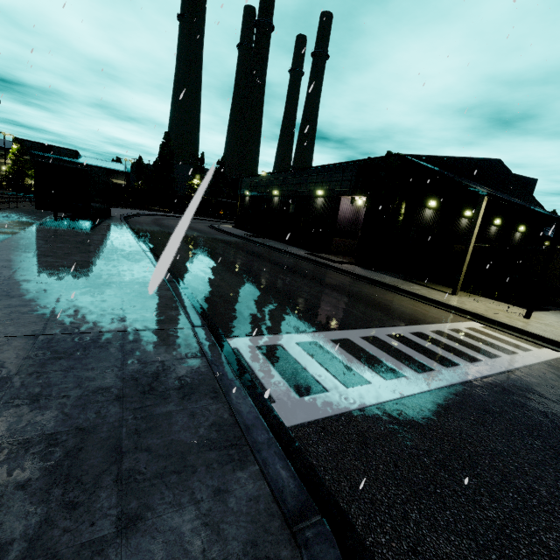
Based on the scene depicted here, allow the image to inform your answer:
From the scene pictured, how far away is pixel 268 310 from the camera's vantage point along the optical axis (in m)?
8.74

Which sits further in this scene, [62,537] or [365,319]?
[365,319]

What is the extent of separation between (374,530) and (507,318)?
12442 millimetres

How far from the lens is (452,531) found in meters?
2.87

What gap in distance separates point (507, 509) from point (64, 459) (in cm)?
480

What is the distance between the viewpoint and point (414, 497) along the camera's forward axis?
3.18m

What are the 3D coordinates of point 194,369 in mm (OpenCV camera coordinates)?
(-1368, 1438, 4488)

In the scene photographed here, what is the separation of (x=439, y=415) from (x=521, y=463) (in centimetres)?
111

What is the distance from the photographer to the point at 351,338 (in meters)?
7.59

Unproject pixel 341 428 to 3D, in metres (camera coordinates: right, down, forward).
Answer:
(0.90, 2.17, 4.09)

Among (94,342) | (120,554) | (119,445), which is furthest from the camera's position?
(94,342)

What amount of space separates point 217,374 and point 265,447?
5.04ft

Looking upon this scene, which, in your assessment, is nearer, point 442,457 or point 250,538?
point 250,538

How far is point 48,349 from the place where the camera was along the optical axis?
4391mm

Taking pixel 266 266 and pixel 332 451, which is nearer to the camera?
pixel 332 451

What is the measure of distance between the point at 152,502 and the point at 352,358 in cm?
483

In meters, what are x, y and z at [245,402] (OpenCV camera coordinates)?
(-0.48, 1.69, 3.86)

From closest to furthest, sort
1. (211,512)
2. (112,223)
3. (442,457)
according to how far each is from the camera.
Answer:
(211,512)
(442,457)
(112,223)

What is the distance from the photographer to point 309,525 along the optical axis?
2.42m

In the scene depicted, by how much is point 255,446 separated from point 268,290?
8147 mm

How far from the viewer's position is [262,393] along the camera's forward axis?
4.49 m

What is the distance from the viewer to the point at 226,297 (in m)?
9.29

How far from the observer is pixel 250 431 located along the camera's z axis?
3359 millimetres
